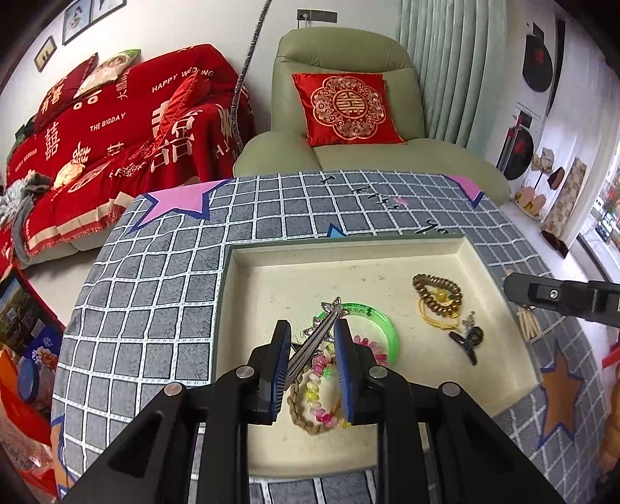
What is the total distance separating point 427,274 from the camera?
26.1 centimetres

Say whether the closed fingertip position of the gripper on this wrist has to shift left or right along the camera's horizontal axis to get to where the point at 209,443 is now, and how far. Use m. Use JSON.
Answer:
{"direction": "left", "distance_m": 0.026}

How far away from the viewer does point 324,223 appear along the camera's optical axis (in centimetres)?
32.2

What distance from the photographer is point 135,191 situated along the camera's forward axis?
2.275 ft

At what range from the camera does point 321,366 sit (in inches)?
6.37

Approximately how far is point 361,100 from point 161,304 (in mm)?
994

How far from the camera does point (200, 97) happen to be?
0.739 meters

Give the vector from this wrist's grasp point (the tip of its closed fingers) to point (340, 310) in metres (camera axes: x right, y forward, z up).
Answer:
(0.016, 0.004, 0.009)

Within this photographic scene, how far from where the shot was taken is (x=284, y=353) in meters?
0.094

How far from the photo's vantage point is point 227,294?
21.1 centimetres

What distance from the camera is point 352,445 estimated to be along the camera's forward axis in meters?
0.143

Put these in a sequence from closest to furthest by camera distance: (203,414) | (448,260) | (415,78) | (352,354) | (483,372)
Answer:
(203,414), (352,354), (483,372), (448,260), (415,78)

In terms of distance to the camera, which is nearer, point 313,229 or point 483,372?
point 483,372

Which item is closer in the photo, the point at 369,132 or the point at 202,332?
the point at 202,332

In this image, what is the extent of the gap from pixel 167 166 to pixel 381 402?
87.2cm

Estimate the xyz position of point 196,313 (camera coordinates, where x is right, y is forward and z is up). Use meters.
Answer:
(-0.119, 0.221, -0.050)

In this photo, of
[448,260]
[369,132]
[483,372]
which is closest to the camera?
[483,372]

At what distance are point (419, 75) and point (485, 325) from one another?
142.7 cm

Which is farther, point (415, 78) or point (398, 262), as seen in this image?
point (415, 78)

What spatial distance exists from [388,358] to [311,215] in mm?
218

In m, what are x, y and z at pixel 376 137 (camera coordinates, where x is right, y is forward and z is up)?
(0.256, 0.844, 0.515)

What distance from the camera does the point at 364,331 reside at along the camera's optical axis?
0.211 metres

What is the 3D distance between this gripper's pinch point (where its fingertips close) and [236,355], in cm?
10.0

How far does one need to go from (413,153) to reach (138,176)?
1.063 m

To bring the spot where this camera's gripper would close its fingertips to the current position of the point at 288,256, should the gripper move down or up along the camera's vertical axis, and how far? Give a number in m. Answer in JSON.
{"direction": "up", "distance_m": 0.044}

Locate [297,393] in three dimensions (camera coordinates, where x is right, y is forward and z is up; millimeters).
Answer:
(-12, 164, -98)

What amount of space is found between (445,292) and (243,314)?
0.210 m
